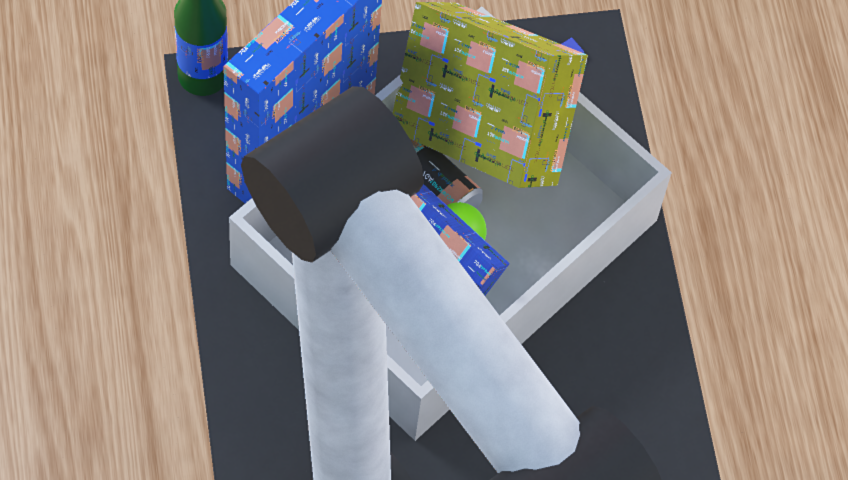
The box at pixel (488, 93): more than 1.4 metres from the lens or not? True or false?
Answer: true
Farther one, pixel (292, 410) or pixel (795, 199)?
Answer: pixel (795, 199)
the camera and pixel (475, 456) more than 5 metres apart? True or false?
Answer: false
